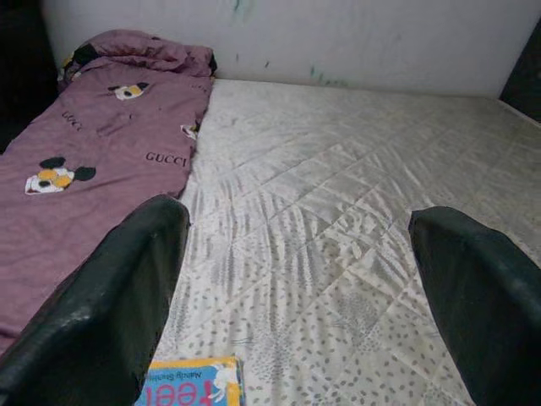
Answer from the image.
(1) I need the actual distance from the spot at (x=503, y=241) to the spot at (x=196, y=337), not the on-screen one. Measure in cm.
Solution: It's about 47.6 cm.
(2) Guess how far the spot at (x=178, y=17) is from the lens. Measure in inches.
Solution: The camera is 48.0 in from the spot at (x=178, y=17).
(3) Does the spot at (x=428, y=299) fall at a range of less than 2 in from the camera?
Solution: No
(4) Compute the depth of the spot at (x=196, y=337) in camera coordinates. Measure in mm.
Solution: Around 483 mm.
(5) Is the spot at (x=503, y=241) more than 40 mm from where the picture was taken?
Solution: Yes
